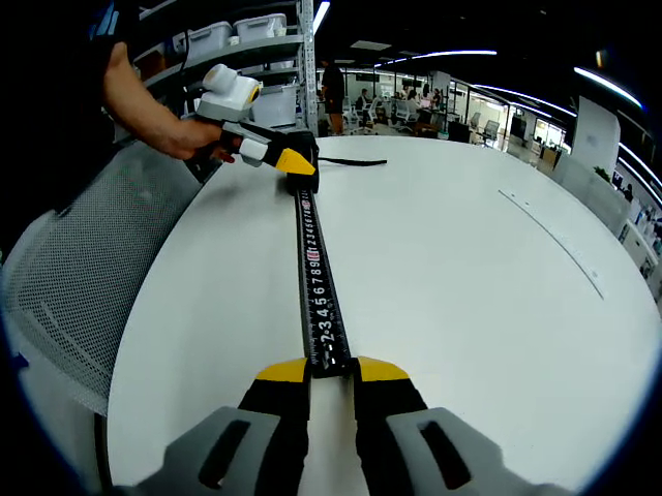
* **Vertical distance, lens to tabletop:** 0.134 m.
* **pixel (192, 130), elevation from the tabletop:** 0.125 m.
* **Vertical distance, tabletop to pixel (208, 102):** 0.157 m.
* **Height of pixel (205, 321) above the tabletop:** 0.000 m.
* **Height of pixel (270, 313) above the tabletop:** 0.000 m.
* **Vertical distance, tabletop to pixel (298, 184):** 0.018 m.
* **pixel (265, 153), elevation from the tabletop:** 0.071 m.
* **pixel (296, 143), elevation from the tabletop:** 0.071 m.
